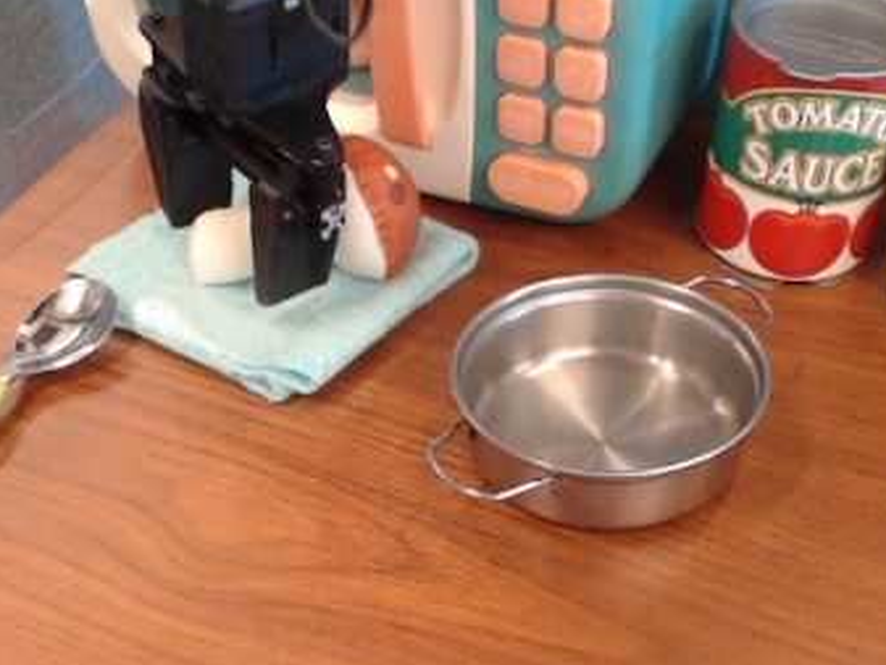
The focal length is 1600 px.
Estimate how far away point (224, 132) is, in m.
0.523
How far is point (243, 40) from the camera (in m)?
0.484
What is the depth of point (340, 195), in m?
0.514
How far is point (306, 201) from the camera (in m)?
0.501
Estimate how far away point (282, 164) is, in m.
0.501
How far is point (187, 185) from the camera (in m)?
0.559
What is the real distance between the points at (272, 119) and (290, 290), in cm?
6.2
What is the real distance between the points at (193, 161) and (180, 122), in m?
0.017
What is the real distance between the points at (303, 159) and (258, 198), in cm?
2.4
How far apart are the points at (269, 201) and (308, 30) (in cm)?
5.5
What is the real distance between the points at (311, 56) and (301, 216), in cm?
5.1
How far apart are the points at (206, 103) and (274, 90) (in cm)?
2.2
